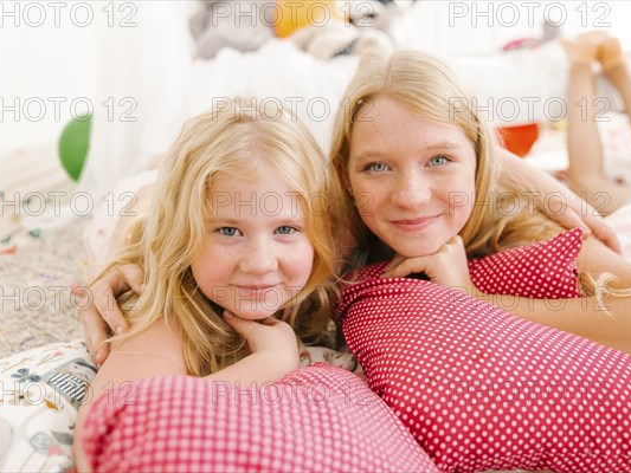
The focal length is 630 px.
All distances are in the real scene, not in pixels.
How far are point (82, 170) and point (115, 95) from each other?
479mm

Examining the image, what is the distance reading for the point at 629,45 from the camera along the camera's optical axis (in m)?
2.27

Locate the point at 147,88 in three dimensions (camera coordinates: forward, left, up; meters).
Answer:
(1.66, 0.44, 0.39)

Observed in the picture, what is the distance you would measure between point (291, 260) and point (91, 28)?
2548 millimetres

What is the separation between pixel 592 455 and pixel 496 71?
121 centimetres

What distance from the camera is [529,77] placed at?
5.38 feet

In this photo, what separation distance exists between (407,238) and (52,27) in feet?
7.80

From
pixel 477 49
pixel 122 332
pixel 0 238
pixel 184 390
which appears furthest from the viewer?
pixel 477 49

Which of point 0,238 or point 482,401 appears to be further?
point 0,238

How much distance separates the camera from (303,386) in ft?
2.19

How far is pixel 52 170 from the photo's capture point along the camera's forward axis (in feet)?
8.63

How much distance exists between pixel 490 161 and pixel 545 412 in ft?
1.57

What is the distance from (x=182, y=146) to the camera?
907mm

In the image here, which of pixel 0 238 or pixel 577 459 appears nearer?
pixel 577 459

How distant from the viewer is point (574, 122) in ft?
5.14

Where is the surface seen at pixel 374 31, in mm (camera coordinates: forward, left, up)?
(1946, -183, 635)

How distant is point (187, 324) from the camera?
2.78 feet

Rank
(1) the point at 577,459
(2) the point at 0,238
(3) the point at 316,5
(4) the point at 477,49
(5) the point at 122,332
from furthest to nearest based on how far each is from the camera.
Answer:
(4) the point at 477,49
(3) the point at 316,5
(2) the point at 0,238
(5) the point at 122,332
(1) the point at 577,459

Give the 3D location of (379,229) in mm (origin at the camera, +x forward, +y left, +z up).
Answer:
(1011, -103, 10)

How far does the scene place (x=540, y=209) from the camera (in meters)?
1.11

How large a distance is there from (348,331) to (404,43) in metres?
1.40

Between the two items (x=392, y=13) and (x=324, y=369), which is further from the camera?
(x=392, y=13)

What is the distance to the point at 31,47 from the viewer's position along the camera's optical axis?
2.72 meters
